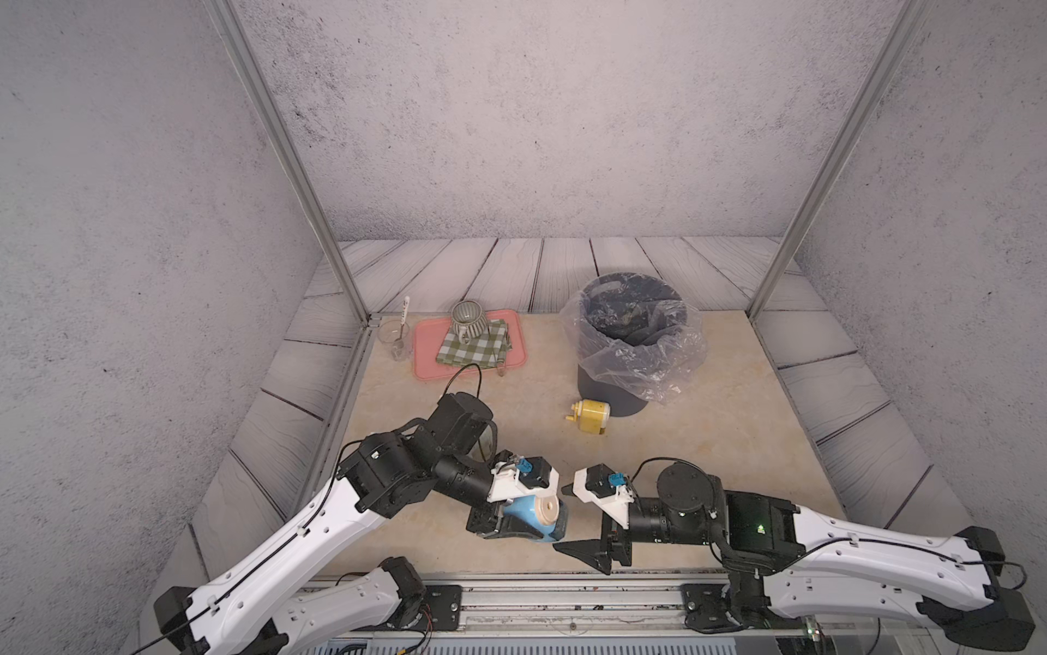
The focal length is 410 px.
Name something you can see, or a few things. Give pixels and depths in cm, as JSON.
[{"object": "blue pencil sharpener", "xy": [542, 512], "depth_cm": 55.6}, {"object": "clear glass with stick", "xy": [396, 332], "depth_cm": 112.6}, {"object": "pink plastic tray", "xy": [429, 333], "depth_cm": 118.8}, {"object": "dark grey trash bin", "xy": [630, 325], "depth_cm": 97.4}, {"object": "clear plastic bin liner", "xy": [633, 328], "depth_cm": 99.1}, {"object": "ribbed grey cup", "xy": [469, 323], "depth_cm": 111.2}]
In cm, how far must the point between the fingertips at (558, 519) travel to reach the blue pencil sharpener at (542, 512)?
5.3
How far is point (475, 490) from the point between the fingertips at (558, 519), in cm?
14.3
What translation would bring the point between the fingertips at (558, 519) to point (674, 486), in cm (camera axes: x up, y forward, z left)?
8.9, -11.7, -12.9
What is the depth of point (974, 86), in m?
0.633
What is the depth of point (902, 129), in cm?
76.1
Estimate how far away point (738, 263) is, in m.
1.144
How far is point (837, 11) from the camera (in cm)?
72.8
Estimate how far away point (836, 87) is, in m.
0.815
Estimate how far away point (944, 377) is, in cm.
68.4
